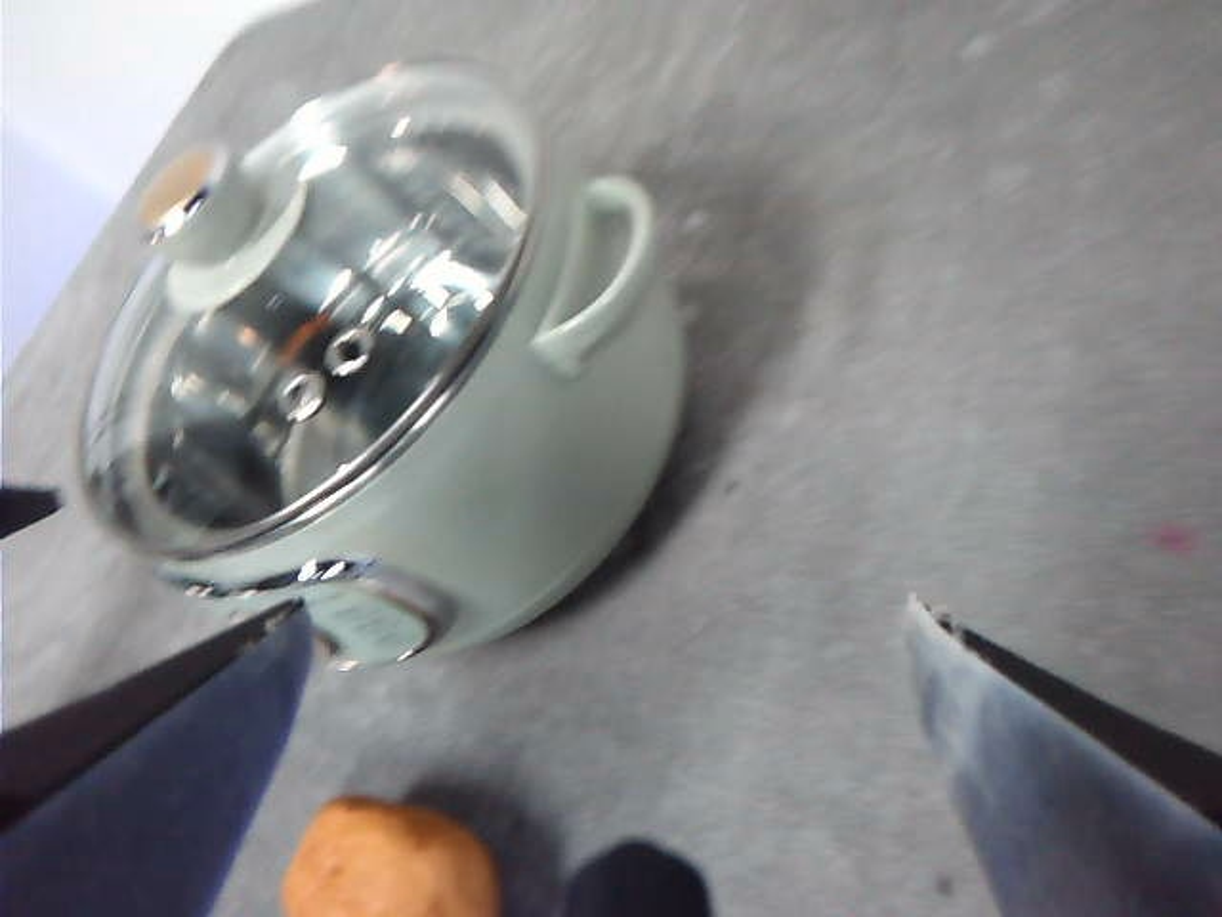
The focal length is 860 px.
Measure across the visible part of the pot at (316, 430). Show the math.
Real span ≈ 20.4 cm
Edges: (153, 245), (650, 486)
Apparent span = √((650 − 153)² + (486 − 245)²) = 552 px
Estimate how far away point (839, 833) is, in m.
0.285
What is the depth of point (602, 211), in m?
0.315
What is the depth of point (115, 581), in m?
0.560
